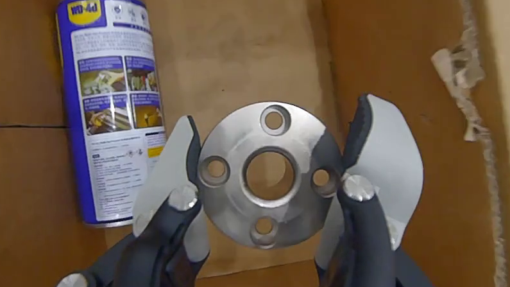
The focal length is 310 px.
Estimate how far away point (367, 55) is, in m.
0.222
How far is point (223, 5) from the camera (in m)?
0.271
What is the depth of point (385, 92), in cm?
20.6
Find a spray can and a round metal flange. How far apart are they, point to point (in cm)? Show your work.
Spray can: pixel (110, 103), depth ≈ 19.6 cm
Round metal flange: pixel (269, 174), depth ≈ 27.0 cm
Gap across the image ≈ 12.0 cm
Depth gap = 27.0 - 19.6 = 7.4 cm
Distance = sqrt(gap across the image^2 + depth gap^2) = sqrt(12.0^2 + 7.4^2) = 14.1 cm
